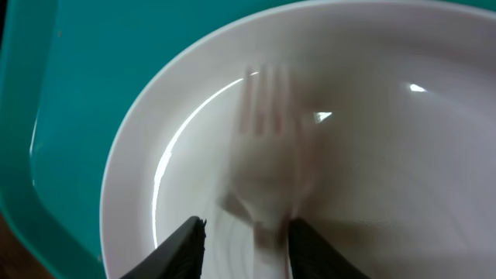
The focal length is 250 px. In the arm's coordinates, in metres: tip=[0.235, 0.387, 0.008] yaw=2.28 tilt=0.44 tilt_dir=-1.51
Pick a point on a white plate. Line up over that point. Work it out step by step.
White plate: pixel (391, 60)
Where the gripper would land: (250, 223)
Error right in the picture ≈ 0.044 m
Error up in the picture ≈ 0.060 m
Picture right, in the arm's axes = (cos(yaw), sin(yaw)) = (cos(2.28), sin(2.28)) = (-0.651, 0.759)
Picture up, in the arm's axes = (-sin(yaw), cos(yaw)) = (-0.759, -0.651)
Move = error right × picture right + error up × picture up = 0.044 × (-0.651, 0.759) + 0.060 × (-0.759, -0.651) = (-0.074, -0.006) m
Target = tip + move = (0.235, 0.387) + (-0.074, -0.006) = (0.161, 0.381) m
Distance to move = √((-0.074)² + (-0.006)²) = 0.074 m
Lined up already (within 0.02 m)? 0.074 ≥ 0.02, so no
